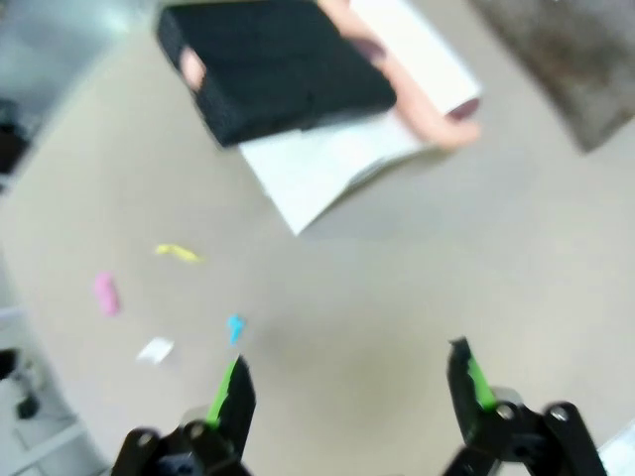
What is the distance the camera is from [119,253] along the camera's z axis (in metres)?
0.290

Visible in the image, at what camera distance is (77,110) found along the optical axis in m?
0.298

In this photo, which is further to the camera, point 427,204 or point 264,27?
point 427,204

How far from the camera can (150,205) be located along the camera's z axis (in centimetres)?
28.3

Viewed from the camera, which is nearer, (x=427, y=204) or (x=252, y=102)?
(x=252, y=102)

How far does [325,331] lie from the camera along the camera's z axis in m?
0.262

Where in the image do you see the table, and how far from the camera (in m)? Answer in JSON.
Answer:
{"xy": [397, 258], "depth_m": 0.252}

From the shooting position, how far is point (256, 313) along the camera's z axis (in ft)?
0.885

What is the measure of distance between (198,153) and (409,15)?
0.189 m

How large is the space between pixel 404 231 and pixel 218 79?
17.4 cm

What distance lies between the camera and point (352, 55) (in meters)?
0.153

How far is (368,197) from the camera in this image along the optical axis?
9.98 inches

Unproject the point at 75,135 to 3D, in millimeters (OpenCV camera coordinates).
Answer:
(-246, -110, 298)

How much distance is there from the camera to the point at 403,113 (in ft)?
0.621

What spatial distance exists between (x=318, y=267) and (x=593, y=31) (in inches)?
12.63

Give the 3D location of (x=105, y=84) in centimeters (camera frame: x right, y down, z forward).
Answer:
(-21.0, -15.8, 29.2)

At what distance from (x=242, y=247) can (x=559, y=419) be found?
0.774ft

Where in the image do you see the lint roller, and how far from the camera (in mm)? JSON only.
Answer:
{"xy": [412, 51], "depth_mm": 190}

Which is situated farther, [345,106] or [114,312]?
[114,312]
